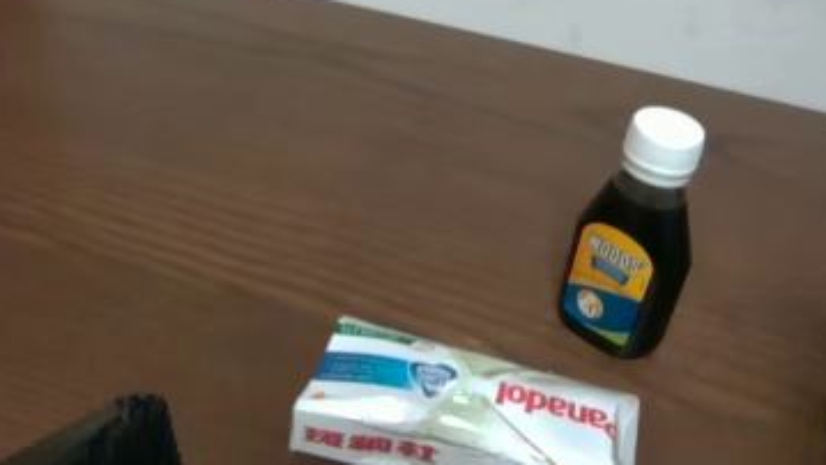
Prompt: Is the white cap at (659, 153) in the direction the gripper goes when it moves left in the camera image?
A) no
B) yes
Response: A

Prompt: If this image were projected onto a see-through screen, is the white cap at (659, 153) on the right or left for viewers behind the screen?
A) right
B) left
Response: B

